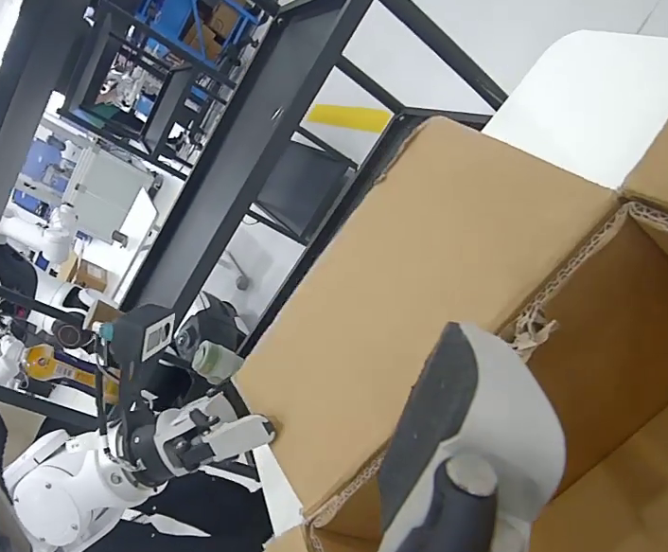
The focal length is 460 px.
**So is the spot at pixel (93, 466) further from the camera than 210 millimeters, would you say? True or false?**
True

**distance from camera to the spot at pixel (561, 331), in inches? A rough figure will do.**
10 inches

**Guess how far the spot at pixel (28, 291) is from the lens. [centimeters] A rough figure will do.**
125 centimeters

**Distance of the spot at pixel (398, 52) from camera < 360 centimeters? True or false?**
True

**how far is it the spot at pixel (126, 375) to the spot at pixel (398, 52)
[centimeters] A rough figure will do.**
194 centimeters

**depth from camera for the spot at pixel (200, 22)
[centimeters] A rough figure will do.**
326 centimeters

